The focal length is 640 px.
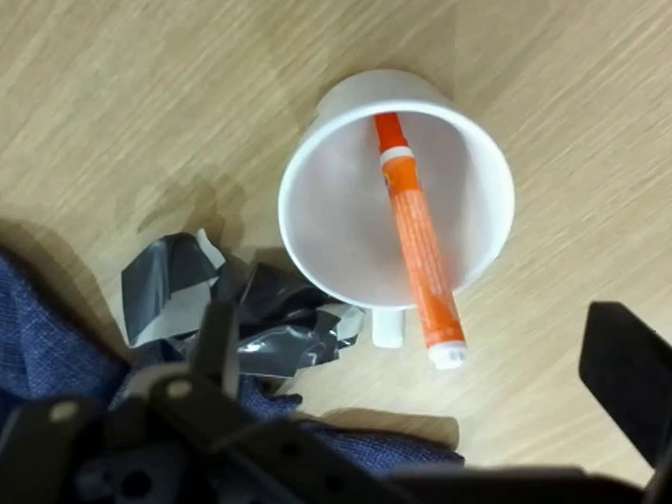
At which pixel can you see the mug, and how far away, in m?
(362, 208), 0.311 m

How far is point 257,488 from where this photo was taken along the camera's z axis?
0.088 metres

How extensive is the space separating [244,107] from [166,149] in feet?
0.157

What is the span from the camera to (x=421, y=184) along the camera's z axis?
12.23 inches

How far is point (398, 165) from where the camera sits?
0.945 ft

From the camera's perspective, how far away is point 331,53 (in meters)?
0.311

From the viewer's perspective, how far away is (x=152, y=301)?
32.2cm

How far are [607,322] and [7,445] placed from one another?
12.7 centimetres

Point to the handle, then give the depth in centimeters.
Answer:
[387, 327], 28.8 centimeters

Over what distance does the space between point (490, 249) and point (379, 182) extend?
74mm

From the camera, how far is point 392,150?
29.4 cm

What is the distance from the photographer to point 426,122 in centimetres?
30.6

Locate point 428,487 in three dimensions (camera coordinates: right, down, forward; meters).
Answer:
(0.013, 0.034, 0.094)

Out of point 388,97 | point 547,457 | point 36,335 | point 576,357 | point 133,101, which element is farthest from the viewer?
point 547,457

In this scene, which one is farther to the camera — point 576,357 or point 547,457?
point 547,457

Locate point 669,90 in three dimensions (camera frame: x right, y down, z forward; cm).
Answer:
(16.3, -7.9, 32.9)

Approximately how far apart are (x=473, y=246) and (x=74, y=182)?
213mm

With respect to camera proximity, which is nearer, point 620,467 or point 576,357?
point 576,357

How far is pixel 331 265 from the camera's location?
27.5 cm
